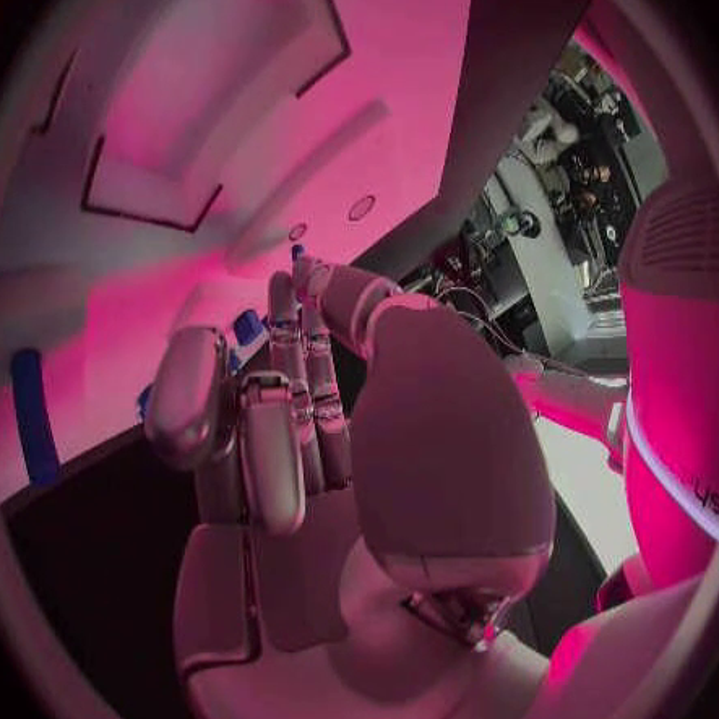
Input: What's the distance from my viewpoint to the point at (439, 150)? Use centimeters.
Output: Roughly 13.3 cm.
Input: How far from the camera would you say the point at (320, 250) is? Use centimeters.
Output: 16.6 cm, roughly.
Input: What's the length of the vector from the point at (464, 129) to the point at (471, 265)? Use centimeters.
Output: Around 46.6 cm.
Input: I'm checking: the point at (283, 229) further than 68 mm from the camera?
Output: yes
